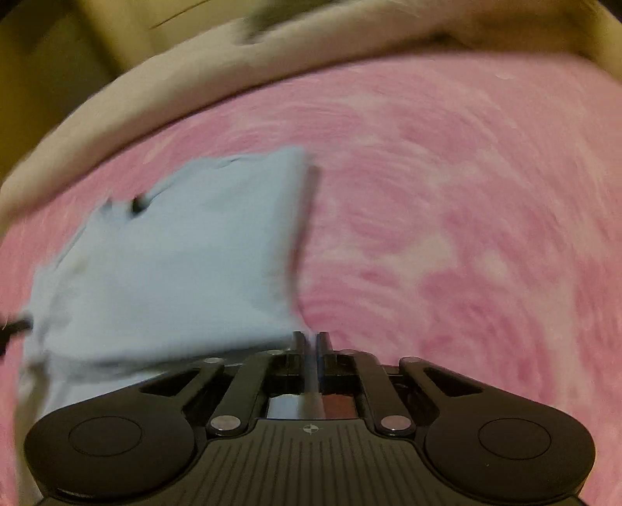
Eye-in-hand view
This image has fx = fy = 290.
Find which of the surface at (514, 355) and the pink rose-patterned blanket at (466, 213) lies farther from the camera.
The pink rose-patterned blanket at (466, 213).
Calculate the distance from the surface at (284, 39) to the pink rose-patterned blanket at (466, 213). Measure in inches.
16.6 inches.
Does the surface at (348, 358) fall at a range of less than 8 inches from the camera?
Yes.
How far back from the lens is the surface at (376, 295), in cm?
19.7 centimetres.
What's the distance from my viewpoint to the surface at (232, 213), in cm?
27.4 centimetres.
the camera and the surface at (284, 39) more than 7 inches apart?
Yes.
